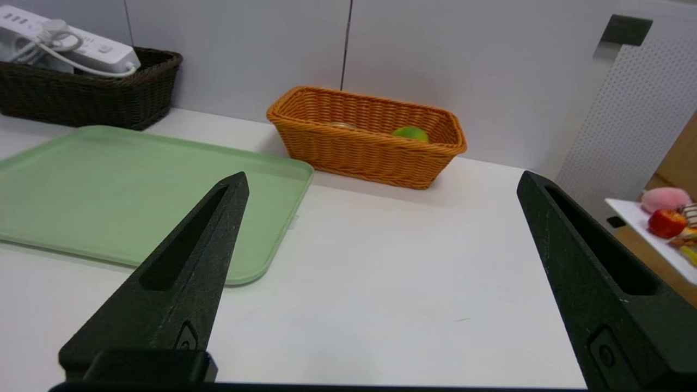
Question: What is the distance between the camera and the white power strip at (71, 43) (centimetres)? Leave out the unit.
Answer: 53.1

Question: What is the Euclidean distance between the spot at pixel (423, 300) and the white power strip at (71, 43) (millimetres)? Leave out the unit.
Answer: 625

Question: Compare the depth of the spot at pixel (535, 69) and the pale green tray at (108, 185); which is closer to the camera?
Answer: pale green tray at (108, 185)

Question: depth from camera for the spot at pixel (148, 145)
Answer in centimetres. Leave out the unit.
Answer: 56.6

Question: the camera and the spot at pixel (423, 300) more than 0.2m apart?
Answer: Yes.

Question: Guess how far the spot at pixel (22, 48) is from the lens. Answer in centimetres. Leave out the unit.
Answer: 54.5

